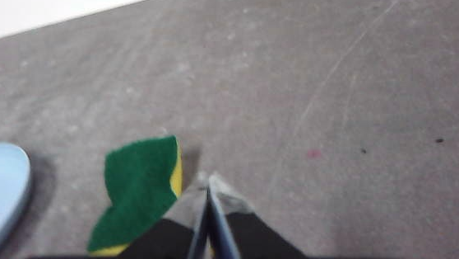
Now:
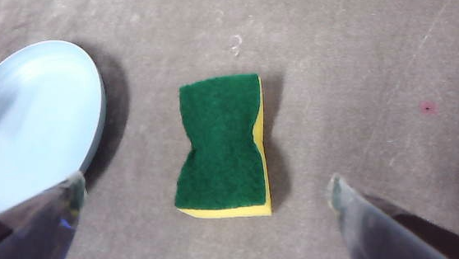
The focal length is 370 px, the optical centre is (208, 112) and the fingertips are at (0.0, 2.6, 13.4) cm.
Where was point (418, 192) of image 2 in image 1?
[316, 213]
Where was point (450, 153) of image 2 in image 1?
[336, 180]
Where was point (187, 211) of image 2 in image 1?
[100, 253]
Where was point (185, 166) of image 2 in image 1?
[102, 217]
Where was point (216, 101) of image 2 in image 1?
[138, 157]
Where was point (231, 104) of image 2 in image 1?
[151, 158]
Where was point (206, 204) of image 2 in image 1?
[119, 238]
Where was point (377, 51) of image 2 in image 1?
[272, 124]
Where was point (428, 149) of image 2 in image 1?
[319, 181]
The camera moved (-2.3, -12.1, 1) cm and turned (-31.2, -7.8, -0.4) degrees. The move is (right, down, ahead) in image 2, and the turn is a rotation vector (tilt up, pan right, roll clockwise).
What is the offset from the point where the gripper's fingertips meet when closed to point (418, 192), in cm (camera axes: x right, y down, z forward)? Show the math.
Match in image 1: (316, 213)
Lens distortion: small
Corrected for the turn = (316, 213) rotated by (31.2, 7.8, 0.4) degrees = (375, 7)
Shift in y = 7 − 192 = -185 px
Pixels from centre = 7 − 112 = -105 px
Depth = (focal length × move down − pixels from centre × move ahead) ÷ shift = (370 × (-12.1) − (-105) × 1) ÷ (-185) = (-4477 − (-105)) ÷ (-185) = -4372 ÷ (-185) = 23.6 cm
Right of the camera ≈ 13.2 cm
Down from the camera ≈ 5.1 cm
From the fingertips = (right, down, depth) − fingertips = (13.2, 5.1, 23.6) − (0.0, 2.6, 13.4) = (13.2, 2.5, 10.2) cm
Between the fingers? no
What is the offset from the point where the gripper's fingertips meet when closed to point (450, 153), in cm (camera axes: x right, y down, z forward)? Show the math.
Match in image 1: (336, 180)
Lens distortion: small
Corrected for the turn = (336, 180) rotated by (31.2, 7.8, 0.4) degrees = (406, -30)
Shift in y = -30 − 153 = -183 px
Pixels from centre = -30 − 112 = -142 px
Depth = (focal length × move down − pixels from centre × move ahead) ÷ shift = (370 × (-12.1) − (-142) × 1) ÷ (-183) = (-4477 − (-142)) ÷ (-183) = -4335 ÷ (-183) = 23.7 cm
Right of the camera ≈ 15.3 cm
Down from the camera ≈ 2.6 cm
From the fingertips = (right, down, depth) − fingertips = (15.3, 2.6, 23.7) − (0.0, 2.6, 13.4) = (15.3, 0.0, 10.3) cm
Between the fingers? no
